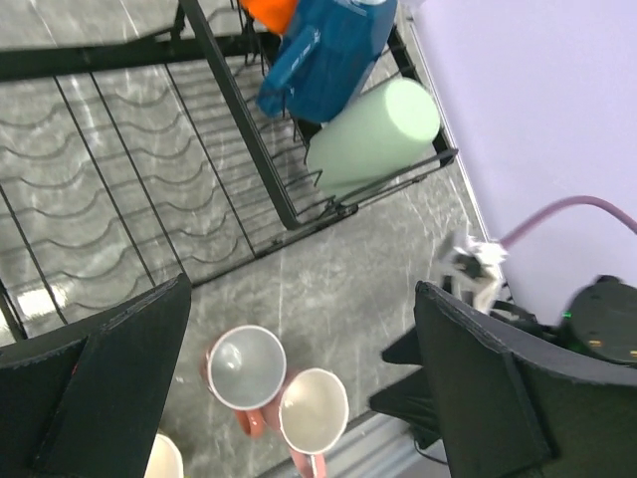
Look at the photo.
> Check the photo: how much farther is the spot at <427, 443> than the green cup near <373, 134>?
1. 0.670 metres 2. 0.298 metres 3. 0.447 metres
2
> Tell me if the blue cup near <328, 55> is nearer to the camera than 0.14 metres.
1. Yes 2. No
2
> depth from camera for the spot at <585, 379>
1. 0.062 metres 2. 0.042 metres
1
> How distant is the blue cup near <328, 55> from the green cup near <373, 134>?
1. 0.254 metres 2. 0.132 metres 3. 0.068 metres 4. 0.491 metres
3
